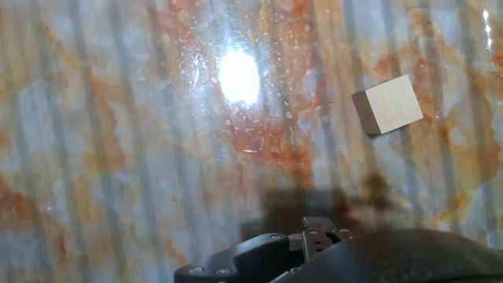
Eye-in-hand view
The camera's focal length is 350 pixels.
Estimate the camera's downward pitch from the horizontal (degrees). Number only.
88
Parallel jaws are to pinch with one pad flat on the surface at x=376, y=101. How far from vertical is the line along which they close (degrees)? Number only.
2
